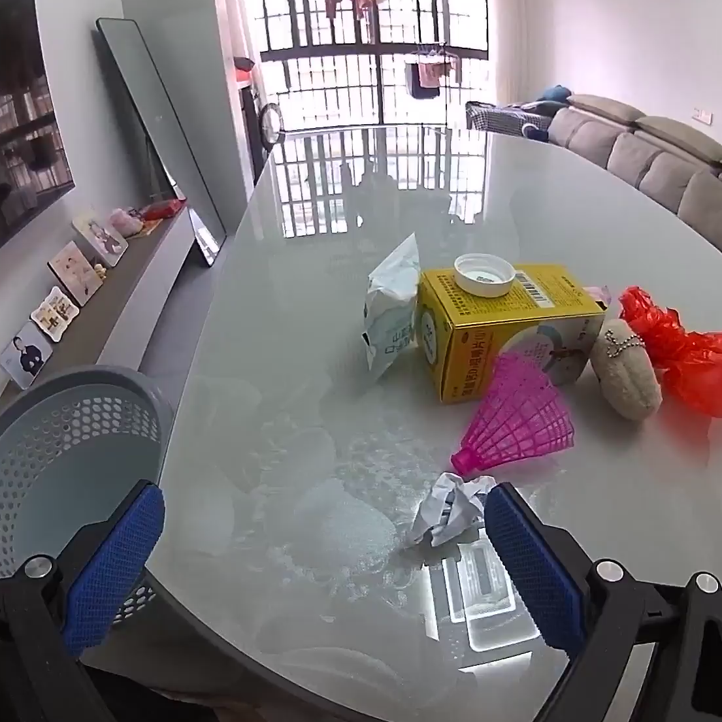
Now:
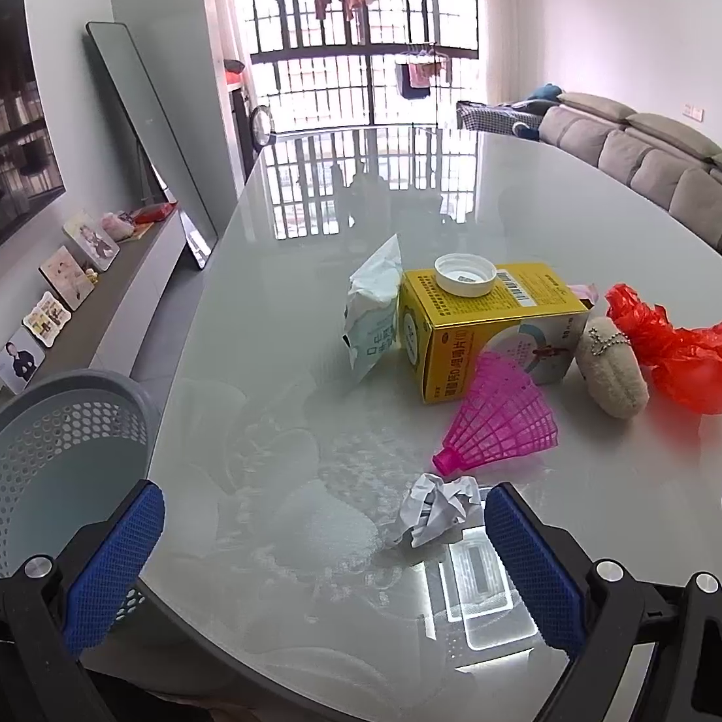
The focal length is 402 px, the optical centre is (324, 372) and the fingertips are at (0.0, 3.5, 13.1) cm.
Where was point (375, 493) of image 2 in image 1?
[393, 492]
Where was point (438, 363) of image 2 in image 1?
[456, 363]
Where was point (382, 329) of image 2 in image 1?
[400, 328]
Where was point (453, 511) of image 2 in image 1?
[473, 510]
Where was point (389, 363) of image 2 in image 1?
[406, 362]
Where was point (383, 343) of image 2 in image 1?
[401, 342]
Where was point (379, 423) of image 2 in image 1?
[396, 421]
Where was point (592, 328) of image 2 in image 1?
[608, 331]
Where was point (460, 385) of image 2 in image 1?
[478, 384]
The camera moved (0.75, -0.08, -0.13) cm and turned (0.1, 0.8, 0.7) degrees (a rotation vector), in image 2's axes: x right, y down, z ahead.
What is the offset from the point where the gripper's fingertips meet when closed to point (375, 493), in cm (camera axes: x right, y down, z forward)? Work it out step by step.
In image 1: (393, 492)
Lens distortion: small
Without the rotation = (393, 492) rotated by (-0.1, -0.8, -0.7) degrees = (389, 492)
Disparity in x = 389 − 375 = 14 px
Pixels from centre = 389 − 324 = 65 px
Depth = (focal length × move right − pixels from centre × move ahead) / disparity = (402 × 0.75 − 65 × (-0.13)) / 14 = (301.5 − (-8.45)) / 14 = 309.95 / 14 = 22.1 cm
Right of the camera ≈ 2.9 cm
Down from the camera ≈ 6.9 cm
Offset = (right, down, depth) − fingertips = (2.9, 6.9, 22.1) − (0.0, 3.5, 13.1) = (2.9, 3.4, 9.0) cm
Is that point where the fingertips would close? no
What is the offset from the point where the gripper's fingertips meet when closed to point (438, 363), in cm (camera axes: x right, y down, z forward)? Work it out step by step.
In image 1: (456, 363)
Lens distortion: too large to triangulate
Depth by eye ≈ 24.1 cm
Right of the camera ≈ 7.0 cm
Down from the camera ≈ -0.6 cm
Offset = (right, down, depth) − fingertips = (7.0, -0.6, 24.1) − (0.0, 3.5, 13.1) = (7.0, -4.1, 11.0) cm
Is that point where the fingertips would close? no
